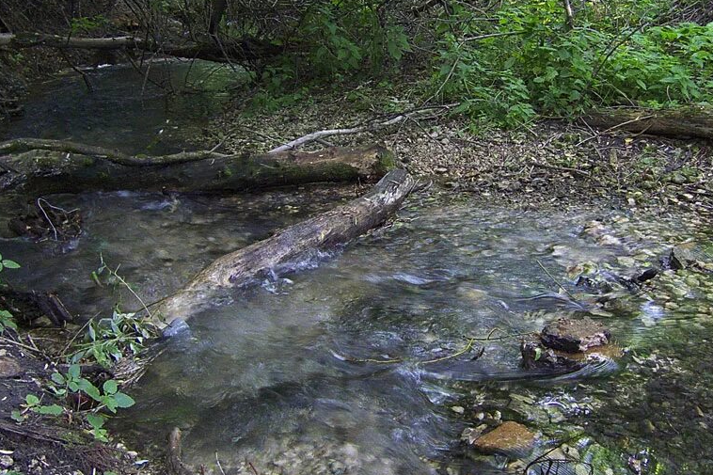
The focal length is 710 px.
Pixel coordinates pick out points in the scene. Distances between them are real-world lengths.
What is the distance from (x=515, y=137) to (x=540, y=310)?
3118 millimetres

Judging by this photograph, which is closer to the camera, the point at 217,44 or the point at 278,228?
the point at 278,228

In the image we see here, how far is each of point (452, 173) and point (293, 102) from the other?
3.04m

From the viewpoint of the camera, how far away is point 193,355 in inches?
166

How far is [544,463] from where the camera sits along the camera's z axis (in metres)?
3.26

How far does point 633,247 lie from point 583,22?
3.56 m

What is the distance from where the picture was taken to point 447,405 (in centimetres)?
377

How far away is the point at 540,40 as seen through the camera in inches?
299

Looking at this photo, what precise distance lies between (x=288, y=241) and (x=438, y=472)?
249 cm

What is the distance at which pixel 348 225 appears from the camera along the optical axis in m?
5.76

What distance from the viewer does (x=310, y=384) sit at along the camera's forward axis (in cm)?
397

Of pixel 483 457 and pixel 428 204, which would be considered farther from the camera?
pixel 428 204

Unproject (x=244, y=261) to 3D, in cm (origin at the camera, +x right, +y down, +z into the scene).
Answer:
(-80, 16, 508)

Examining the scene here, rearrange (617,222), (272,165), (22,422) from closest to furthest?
1. (22,422)
2. (617,222)
3. (272,165)

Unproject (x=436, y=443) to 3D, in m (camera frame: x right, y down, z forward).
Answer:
(0.39, 1.00, 3.50)

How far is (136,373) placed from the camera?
13.1ft

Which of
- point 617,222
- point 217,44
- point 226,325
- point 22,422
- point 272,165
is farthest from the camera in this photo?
point 217,44

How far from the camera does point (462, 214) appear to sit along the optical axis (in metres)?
6.31

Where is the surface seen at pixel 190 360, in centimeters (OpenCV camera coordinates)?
(-96, 71, 417)

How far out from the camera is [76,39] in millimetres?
9477

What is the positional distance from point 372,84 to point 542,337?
5.69m

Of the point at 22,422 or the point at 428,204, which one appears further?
the point at 428,204

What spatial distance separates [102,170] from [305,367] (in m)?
3.63
